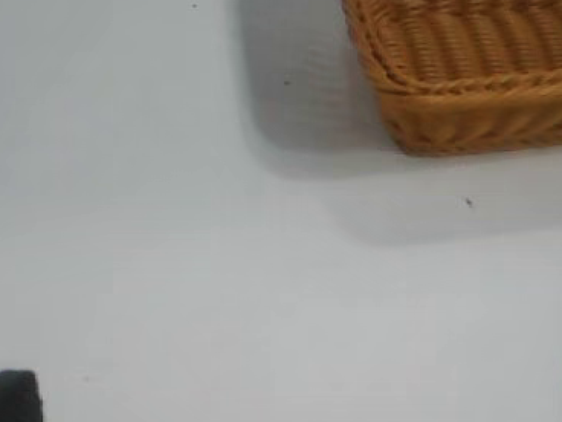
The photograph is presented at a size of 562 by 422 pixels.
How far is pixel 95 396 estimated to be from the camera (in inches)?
14.06

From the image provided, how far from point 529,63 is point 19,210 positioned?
0.306 m

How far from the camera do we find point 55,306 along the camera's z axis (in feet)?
1.270

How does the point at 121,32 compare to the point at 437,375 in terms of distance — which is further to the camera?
the point at 121,32

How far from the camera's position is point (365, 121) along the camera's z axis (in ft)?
1.502

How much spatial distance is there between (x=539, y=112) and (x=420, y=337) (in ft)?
0.421

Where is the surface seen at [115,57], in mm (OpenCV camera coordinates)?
(-101, -94, 495)

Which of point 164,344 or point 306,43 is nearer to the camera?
point 164,344

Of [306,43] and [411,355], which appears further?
[306,43]

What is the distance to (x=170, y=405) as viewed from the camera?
0.353 metres

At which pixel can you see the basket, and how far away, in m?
(553, 116), 0.404 m

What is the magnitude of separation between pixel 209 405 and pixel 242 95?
199 millimetres

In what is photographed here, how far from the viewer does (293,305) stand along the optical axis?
0.383m

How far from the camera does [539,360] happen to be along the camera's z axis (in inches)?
14.23

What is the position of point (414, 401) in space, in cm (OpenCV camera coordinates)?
(6.0, 8.6, 35.0)

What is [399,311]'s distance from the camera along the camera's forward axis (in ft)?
1.245

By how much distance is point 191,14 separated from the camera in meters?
0.520

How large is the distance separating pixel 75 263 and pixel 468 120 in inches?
8.25
